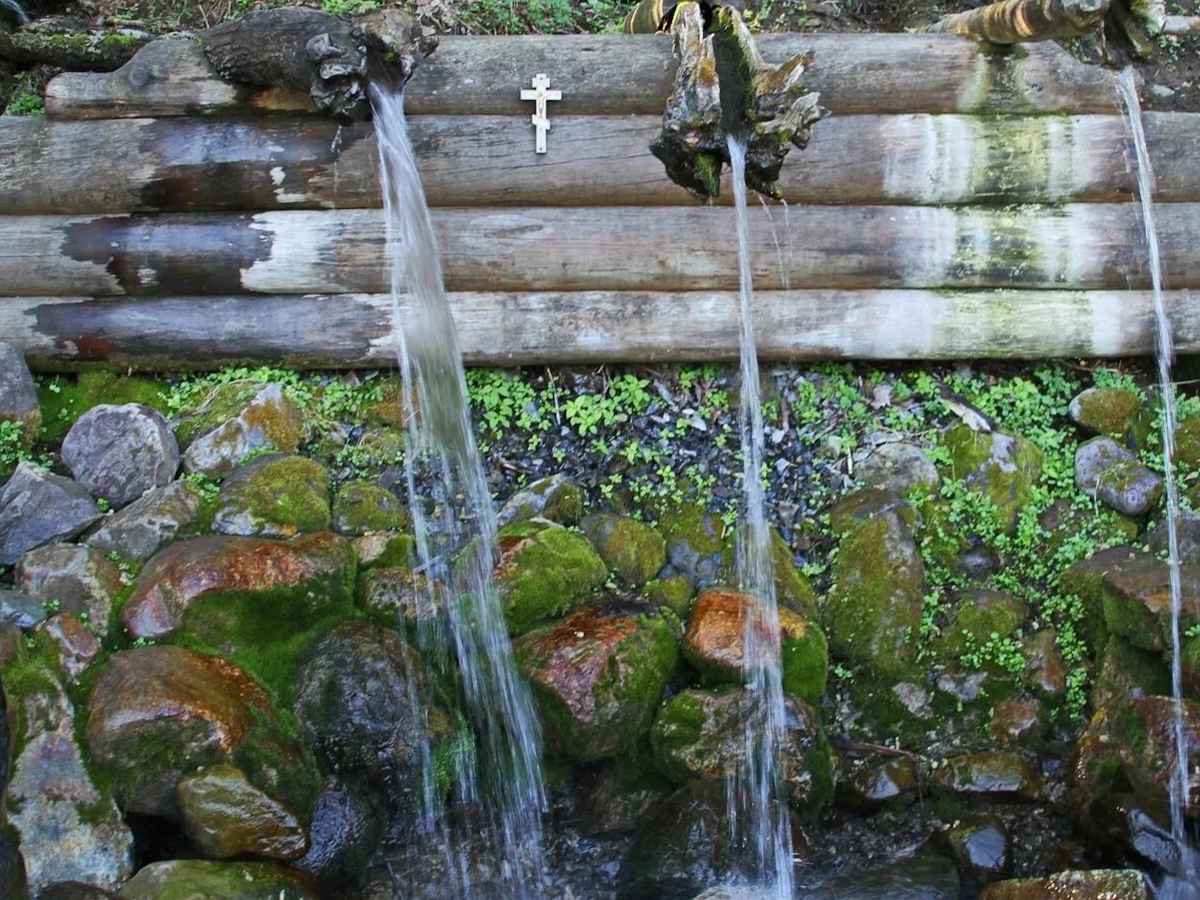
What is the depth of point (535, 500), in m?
5.902
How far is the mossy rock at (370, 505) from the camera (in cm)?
569.5
